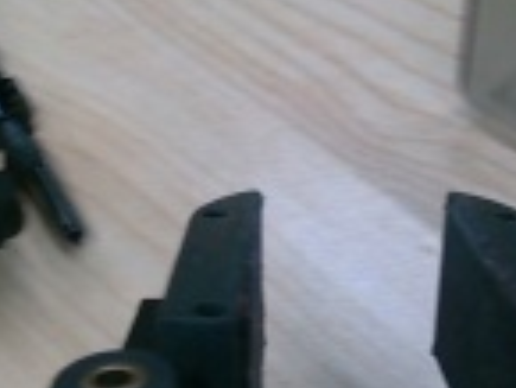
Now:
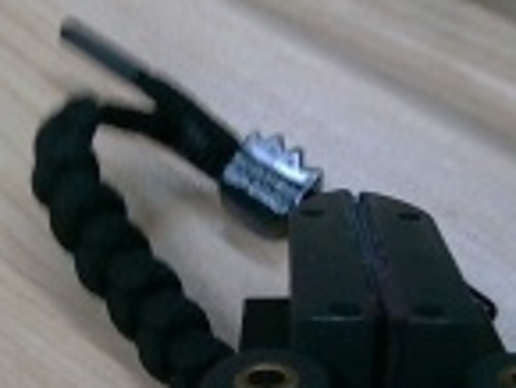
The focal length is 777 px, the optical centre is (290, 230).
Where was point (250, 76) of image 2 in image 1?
out of view
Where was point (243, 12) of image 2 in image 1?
hidden
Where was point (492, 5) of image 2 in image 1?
out of view
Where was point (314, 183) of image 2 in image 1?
out of view
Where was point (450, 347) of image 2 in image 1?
on the gripper
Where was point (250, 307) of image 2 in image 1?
on the gripper
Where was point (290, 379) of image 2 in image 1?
on the gripper
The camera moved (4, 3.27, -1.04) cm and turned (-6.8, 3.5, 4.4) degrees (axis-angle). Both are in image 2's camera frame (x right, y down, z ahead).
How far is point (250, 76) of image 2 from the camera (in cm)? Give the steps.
Same point in image 1: out of view, so can't triangulate
Estimated depth ~ 14.1 cm
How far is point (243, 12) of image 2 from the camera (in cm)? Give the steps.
Same point in image 1: hidden, so can't triangulate
Estimated depth ~ 14.8 cm
